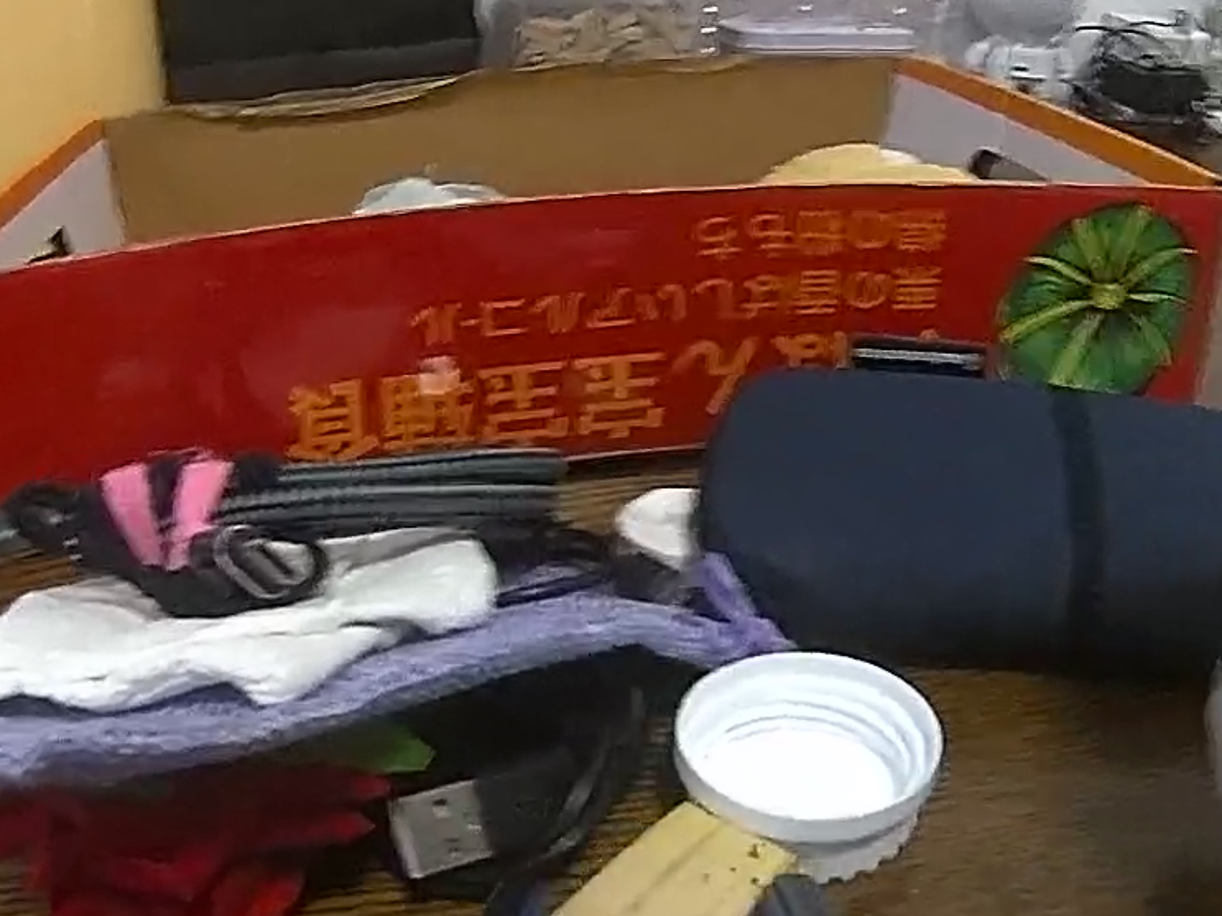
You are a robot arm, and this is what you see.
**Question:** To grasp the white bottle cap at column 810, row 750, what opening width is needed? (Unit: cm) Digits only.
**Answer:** 3.9

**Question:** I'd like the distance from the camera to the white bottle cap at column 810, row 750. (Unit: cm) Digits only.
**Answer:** 18.3

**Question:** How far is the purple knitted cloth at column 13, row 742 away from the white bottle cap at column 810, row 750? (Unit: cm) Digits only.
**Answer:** 11.3

